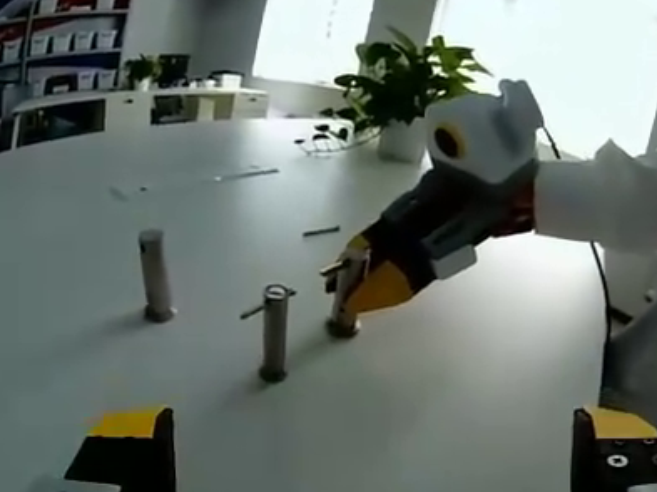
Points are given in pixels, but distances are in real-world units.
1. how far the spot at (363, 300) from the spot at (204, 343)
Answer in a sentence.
A string stretched from the spot at (363, 300) to the spot at (204, 343) would measure 4.5 inches.
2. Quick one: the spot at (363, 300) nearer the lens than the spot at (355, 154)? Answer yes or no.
yes
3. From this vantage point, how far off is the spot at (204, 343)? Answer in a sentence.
Measured from the camera, the spot at (204, 343) is 9.1 inches away.
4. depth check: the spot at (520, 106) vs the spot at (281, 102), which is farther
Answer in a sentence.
Between the spot at (520, 106) and the spot at (281, 102), the one lying at greater depth is the spot at (281, 102).
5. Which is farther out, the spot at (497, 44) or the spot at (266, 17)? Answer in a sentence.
Of the spot at (497, 44) and the spot at (266, 17), the more distant from the viewpoint is the spot at (266, 17).
